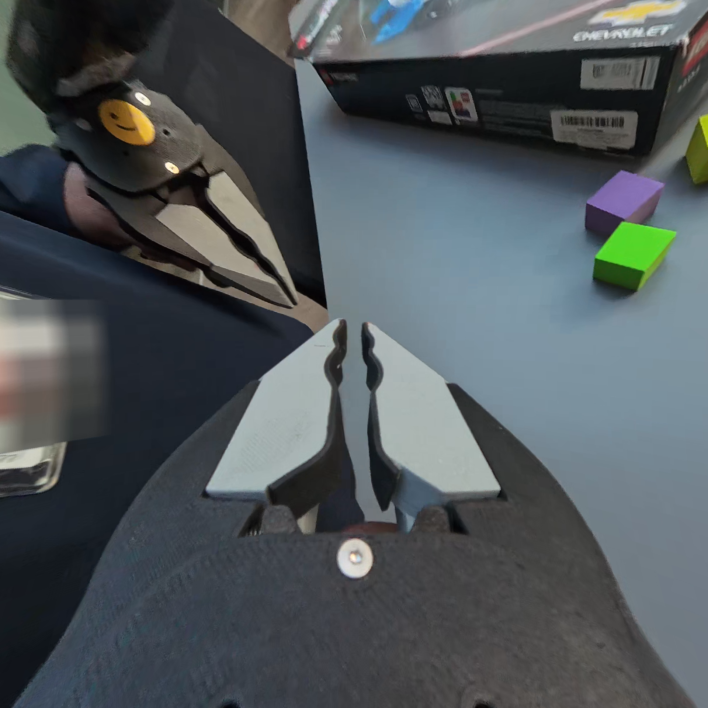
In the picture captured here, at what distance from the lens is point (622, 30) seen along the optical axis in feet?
0.516

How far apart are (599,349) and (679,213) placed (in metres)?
0.095

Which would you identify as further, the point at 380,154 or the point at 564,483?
the point at 380,154

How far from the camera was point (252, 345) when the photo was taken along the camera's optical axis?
25.5 centimetres

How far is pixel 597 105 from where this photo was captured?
0.608 feet

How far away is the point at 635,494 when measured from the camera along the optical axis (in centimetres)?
15.8

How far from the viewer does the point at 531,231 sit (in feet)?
0.751

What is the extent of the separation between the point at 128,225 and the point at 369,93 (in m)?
0.315

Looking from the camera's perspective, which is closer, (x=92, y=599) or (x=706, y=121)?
(x=92, y=599)

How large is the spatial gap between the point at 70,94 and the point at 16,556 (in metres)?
0.226

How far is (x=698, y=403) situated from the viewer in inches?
6.09

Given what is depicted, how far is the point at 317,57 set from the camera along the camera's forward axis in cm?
36.1

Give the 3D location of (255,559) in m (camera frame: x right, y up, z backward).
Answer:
(-0.016, -0.034, -0.049)

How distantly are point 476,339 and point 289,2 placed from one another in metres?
4.503

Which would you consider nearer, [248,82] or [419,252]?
[419,252]

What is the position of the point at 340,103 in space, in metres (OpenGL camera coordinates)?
(-0.018, 0.341, -0.404)

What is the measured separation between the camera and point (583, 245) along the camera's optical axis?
20.6 cm
